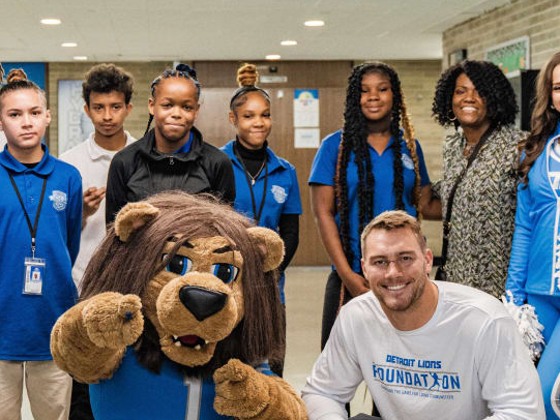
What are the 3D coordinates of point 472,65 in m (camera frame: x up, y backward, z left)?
(0.53, -3.72, -0.71)

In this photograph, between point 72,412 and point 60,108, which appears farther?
point 60,108

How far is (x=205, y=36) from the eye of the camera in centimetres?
1062

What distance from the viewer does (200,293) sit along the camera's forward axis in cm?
216

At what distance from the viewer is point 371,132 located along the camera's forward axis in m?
3.85

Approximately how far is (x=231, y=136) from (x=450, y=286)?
1011 cm

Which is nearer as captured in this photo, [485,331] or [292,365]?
[485,331]

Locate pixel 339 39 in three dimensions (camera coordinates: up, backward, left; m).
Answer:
(1.88, -11.04, -0.64)

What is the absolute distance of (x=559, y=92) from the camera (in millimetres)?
3451

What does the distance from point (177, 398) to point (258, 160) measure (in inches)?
66.0

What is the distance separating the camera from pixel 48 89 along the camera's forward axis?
524 inches

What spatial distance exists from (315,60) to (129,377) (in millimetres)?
10945

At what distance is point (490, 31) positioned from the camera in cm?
915

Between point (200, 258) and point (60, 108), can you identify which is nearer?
point (200, 258)

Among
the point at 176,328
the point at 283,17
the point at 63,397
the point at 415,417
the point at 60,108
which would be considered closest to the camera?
the point at 176,328

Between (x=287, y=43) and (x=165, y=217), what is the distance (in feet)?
29.9

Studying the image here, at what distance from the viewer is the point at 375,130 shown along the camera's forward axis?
12.6ft

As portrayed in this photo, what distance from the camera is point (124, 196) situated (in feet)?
10.7

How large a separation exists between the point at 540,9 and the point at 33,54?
21.8 feet

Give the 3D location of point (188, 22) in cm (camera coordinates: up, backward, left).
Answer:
(180, -949, 88)

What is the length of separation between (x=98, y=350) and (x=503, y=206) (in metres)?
1.83

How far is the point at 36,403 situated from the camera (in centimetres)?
325

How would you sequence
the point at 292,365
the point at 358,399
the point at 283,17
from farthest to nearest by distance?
the point at 283,17 > the point at 292,365 > the point at 358,399
